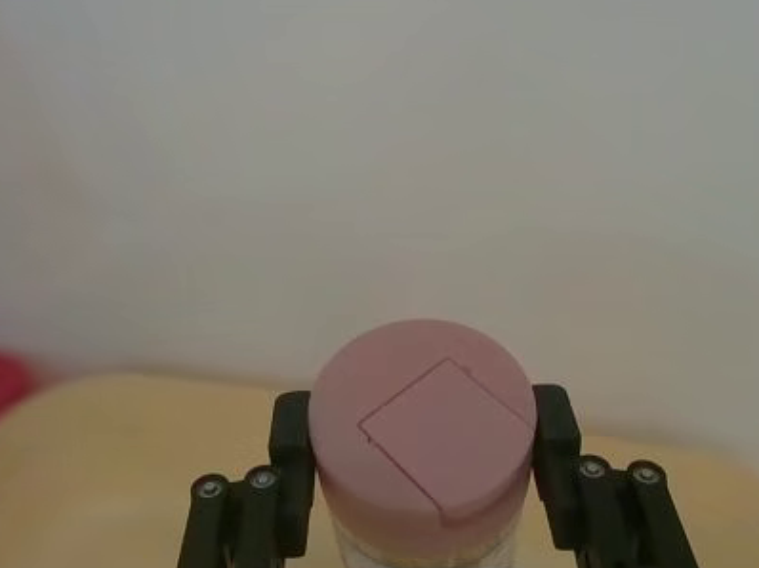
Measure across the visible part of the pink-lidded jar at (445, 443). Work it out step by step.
Physical span ≈ 4.6 cm
Opposite edges: (315, 452), (532, 438)
Span in pixels = √((532 - 315)² + (452 - 438)²) = 217 px
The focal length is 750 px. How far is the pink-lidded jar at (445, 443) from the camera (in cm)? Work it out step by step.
Distance from the camera = focal length · physical span / span in pixels = 750 · 4.6 / 217 = 15.9 cm
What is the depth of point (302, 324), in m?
0.326
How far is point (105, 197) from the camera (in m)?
0.312
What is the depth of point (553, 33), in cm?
24.5
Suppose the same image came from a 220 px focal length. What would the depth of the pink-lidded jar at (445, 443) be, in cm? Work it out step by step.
Distance from the camera = focal length · physical span / span in pixels = 220 · 4.6 / 217 = 4.7 cm
